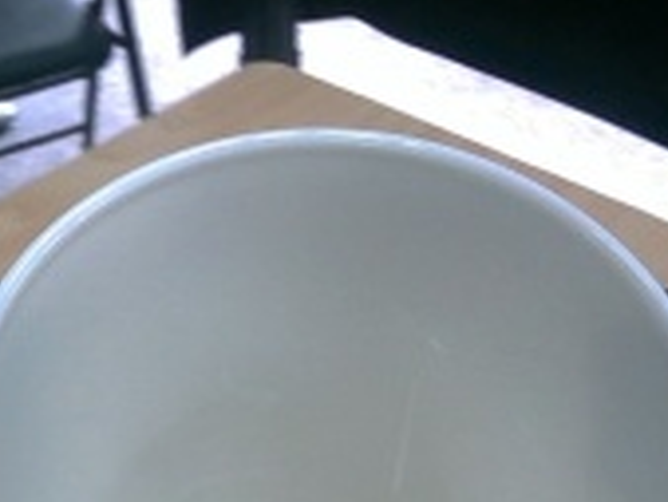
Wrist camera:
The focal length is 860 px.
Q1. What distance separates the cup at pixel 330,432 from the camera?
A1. It's roughly 12.0 centimetres from the lens.

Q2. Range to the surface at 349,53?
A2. Approximately 192.1 centimetres.

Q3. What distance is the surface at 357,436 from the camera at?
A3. Close to 12.0 centimetres.

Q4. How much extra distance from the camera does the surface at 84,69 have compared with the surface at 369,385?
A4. 91.5 centimetres behind.

